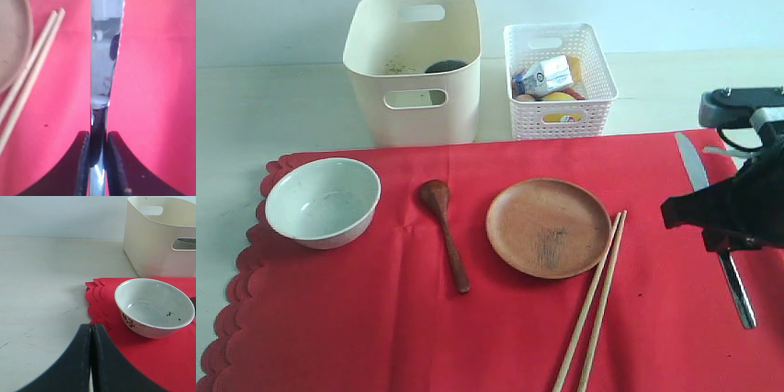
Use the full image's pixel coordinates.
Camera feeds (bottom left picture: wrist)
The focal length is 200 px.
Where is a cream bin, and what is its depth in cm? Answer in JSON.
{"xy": [173, 237], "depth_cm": 38.0}
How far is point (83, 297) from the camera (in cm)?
40.4
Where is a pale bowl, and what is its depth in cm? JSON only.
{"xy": [154, 306], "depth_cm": 35.6}
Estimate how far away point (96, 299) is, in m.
0.39
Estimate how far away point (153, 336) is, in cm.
28.7
